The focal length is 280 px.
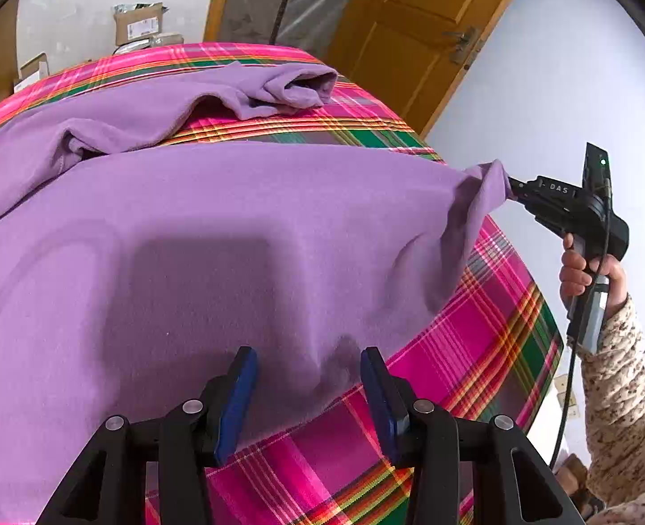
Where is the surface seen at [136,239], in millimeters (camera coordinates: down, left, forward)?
(-15, 104, 130)

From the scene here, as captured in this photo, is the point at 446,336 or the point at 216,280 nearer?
the point at 216,280

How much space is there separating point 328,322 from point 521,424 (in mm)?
192

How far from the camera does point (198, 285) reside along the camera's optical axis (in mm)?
129

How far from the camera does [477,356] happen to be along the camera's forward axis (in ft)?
0.57

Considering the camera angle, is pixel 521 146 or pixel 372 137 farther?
pixel 521 146

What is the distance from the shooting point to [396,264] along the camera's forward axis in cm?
18.0

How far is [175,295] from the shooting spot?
12.2 cm

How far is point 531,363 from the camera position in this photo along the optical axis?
192 millimetres

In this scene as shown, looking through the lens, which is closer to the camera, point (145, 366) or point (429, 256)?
point (145, 366)

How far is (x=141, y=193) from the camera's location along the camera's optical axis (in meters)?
0.15

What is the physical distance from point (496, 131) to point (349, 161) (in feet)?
3.71

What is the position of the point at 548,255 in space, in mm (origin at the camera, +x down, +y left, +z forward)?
(-48, -924, 848)

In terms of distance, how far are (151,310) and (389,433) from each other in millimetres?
117

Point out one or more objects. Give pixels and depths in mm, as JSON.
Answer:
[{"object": "plaid-covered table", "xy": [483, 345], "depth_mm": 182}, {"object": "sleeve", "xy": [268, 88], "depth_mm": 234}, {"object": "purple fleece garment", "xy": [233, 242], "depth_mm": 148}]

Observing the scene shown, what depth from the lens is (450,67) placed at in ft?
2.56

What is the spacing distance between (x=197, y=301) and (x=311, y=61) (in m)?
0.56

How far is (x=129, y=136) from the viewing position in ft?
0.55
